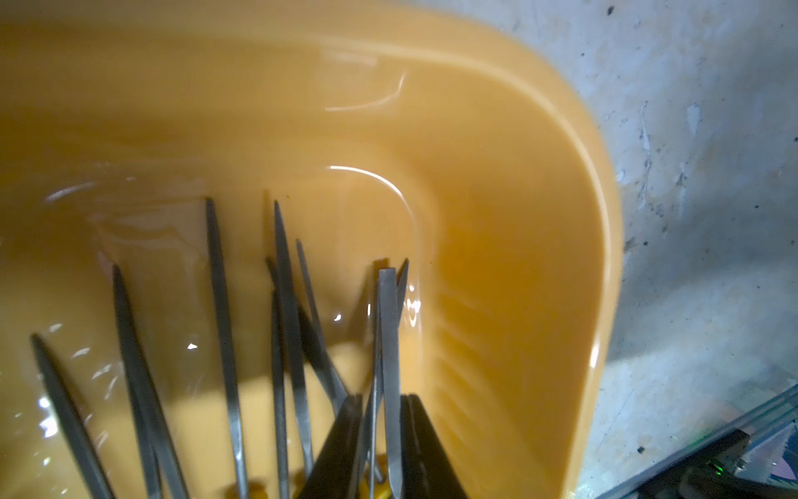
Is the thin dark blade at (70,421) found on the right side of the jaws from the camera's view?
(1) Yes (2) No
2

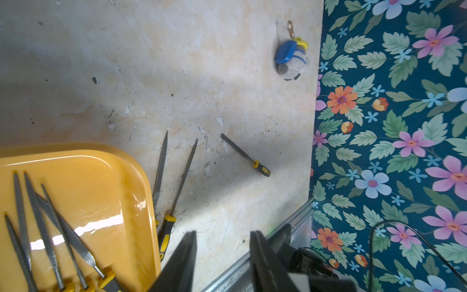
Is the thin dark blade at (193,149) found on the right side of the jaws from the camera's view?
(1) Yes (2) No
2

